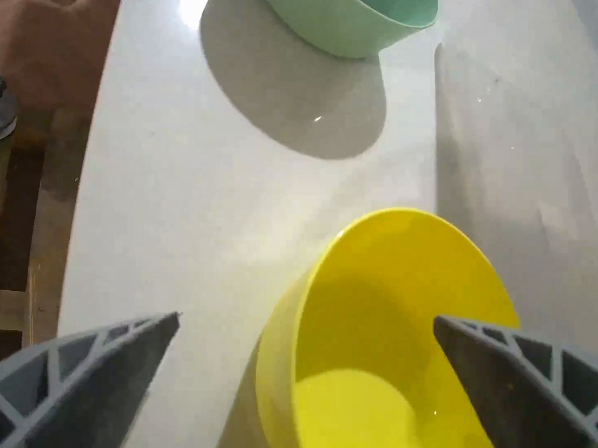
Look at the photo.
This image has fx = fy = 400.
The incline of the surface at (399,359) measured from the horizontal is 5 deg.
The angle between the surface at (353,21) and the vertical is 15 deg.
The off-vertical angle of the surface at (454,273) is 18 deg.
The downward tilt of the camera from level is 53 deg.
